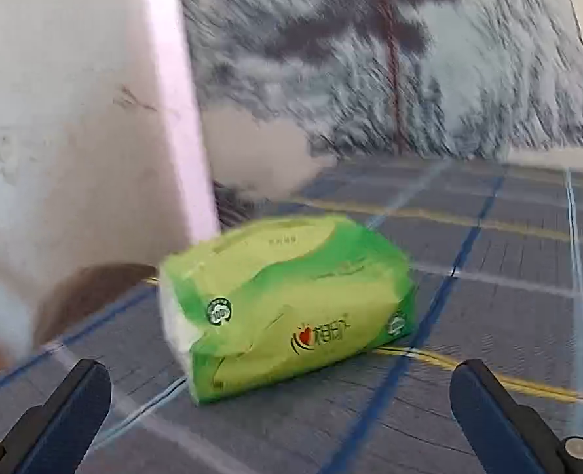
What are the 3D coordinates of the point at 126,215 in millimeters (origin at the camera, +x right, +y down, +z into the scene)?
(-395, -53, 914)

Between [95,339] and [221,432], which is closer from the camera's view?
[221,432]

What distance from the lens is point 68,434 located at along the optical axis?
74mm

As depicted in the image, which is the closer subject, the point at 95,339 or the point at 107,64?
the point at 95,339

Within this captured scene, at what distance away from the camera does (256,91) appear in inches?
34.12

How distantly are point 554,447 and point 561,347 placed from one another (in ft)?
0.58

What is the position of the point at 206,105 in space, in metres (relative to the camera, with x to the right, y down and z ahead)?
(-0.208, -0.324, 0.940)

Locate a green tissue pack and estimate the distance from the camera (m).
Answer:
[285, 304], 0.198 m

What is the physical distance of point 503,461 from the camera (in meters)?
0.07

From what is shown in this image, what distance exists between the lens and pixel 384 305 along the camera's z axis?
20.9 centimetres

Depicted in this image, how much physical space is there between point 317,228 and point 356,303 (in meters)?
0.06

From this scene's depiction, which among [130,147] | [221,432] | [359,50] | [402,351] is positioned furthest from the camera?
[130,147]

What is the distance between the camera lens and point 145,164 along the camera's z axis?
3.116 ft

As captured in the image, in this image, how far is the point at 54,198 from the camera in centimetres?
74.5

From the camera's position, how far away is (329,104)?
0.81m

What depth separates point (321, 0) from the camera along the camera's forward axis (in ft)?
2.35

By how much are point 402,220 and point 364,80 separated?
1.507ft

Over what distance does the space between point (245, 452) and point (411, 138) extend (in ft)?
2.36
